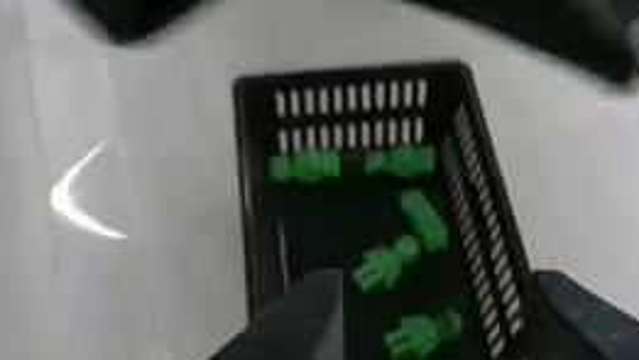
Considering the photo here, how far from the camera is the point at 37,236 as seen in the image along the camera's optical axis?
0.39m

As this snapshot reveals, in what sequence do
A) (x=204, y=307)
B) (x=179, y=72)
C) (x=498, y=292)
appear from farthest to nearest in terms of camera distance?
(x=179, y=72) → (x=204, y=307) → (x=498, y=292)

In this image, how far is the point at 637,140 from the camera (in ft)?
1.38

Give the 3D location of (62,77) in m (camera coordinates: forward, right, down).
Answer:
(0.447, -0.139, -0.056)

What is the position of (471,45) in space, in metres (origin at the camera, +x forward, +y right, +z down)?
(0.464, 0.090, -0.079)

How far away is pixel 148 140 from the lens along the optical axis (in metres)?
0.42

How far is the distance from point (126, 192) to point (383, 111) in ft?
0.44

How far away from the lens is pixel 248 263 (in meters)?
0.32

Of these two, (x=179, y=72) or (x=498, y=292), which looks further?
(x=179, y=72)

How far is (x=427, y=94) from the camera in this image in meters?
0.39

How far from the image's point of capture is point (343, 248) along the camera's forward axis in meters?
0.38

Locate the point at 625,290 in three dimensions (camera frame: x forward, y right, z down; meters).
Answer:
(0.369, 0.146, 0.052)

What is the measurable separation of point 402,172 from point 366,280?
0.06m

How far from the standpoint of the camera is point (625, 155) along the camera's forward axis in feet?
1.36

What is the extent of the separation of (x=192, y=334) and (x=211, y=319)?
1.1 cm

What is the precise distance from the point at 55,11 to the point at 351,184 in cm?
21.3

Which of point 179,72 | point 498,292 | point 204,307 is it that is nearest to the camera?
point 498,292

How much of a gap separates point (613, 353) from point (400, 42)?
39.9 cm

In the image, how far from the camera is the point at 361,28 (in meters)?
0.47

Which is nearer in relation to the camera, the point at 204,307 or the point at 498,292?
the point at 498,292

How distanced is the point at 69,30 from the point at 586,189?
0.30 meters

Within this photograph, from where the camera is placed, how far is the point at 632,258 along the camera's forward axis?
379 mm
